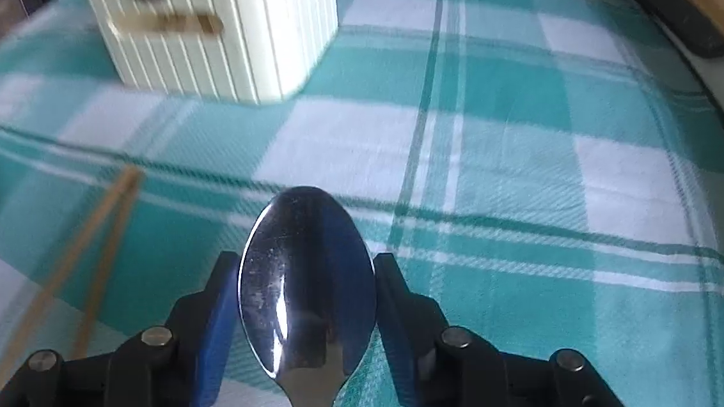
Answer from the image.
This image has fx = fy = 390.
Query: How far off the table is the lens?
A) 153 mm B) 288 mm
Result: A
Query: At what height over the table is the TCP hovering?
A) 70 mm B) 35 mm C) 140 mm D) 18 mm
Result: B
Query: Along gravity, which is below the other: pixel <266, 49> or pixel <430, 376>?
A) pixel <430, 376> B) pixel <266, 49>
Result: B
